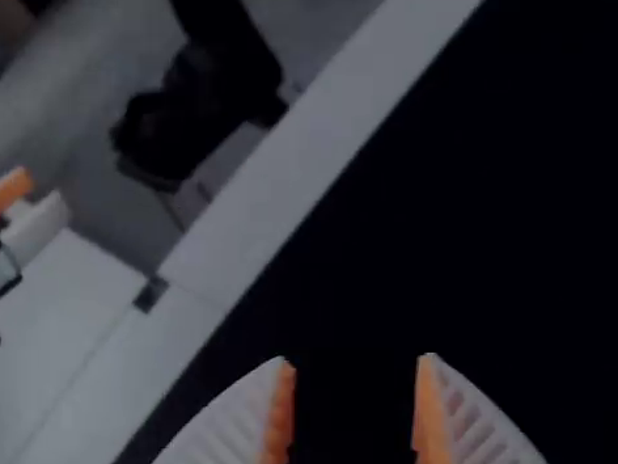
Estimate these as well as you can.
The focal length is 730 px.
Please report the distance between the lens and point (34, 404). Answer in millimeters.

About 846 mm.

Please compute the straight-line distance between point (17, 382) and point (165, 269). Answer in millimeters.

About 280 mm.

Does point (198, 346) lie farther from the camera than point (333, 92)?

No.

How far is point (287, 235) from where the picture was taken (millimeters)?

About 785 mm.

How far off is point (17, 382) from whoever took this picture (millimeters)?

About 907 mm.

